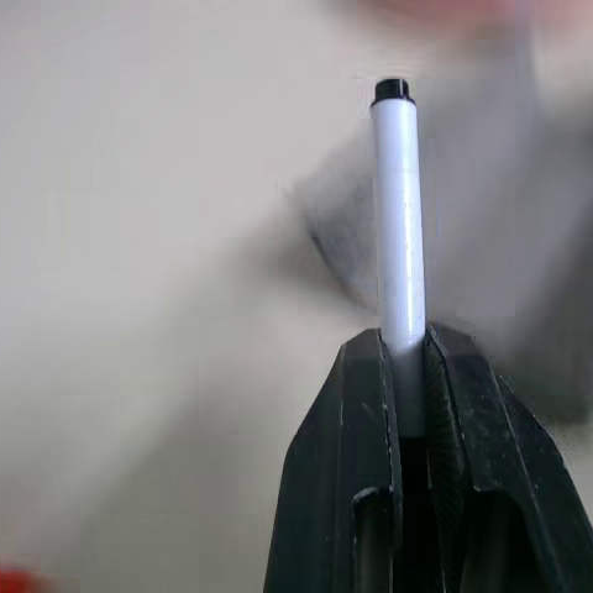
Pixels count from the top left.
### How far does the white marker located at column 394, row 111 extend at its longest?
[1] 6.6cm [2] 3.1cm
[1]

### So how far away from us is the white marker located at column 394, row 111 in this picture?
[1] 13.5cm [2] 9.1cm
[2]

